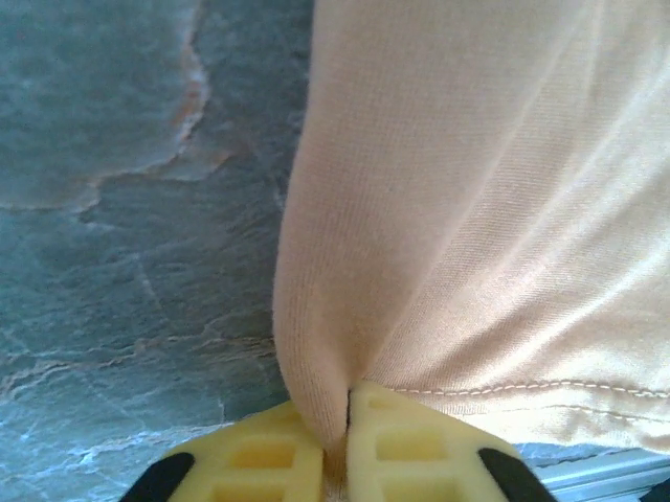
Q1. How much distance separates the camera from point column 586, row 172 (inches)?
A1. Its depth is about 2.9 inches.

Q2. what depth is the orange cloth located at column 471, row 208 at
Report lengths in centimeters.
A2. It's 7.0 centimeters away.

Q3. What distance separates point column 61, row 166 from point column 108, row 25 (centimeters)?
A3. They're about 1.8 centimeters apart.

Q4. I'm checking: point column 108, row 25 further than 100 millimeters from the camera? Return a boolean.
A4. false

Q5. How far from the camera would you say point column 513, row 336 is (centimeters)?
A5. The camera is 9.6 centimeters from point column 513, row 336.

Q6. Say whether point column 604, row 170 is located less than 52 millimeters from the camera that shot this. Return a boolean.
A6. false

